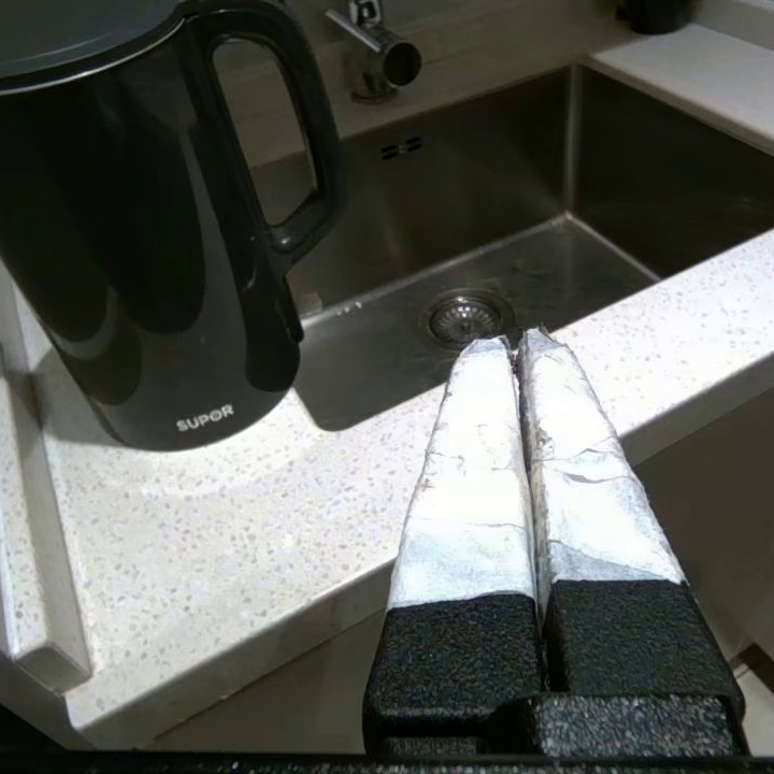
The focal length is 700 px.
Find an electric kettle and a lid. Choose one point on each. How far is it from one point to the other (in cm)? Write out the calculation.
Electric kettle: at (55, 92), depth ≈ 28.6 cm
Lid: at (12, 44), depth ≈ 29.4 cm
Offset in the image plane ≈ 3.3 cm
Depth offset = 29.4 − 28.6 = 0.8 cm
Distance = √(offset in the image plane² + depth offset²) = √(3.3² + 0.8²) = 3.4 cm
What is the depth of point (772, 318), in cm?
47.9
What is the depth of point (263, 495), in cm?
40.7
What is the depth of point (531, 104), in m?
0.844
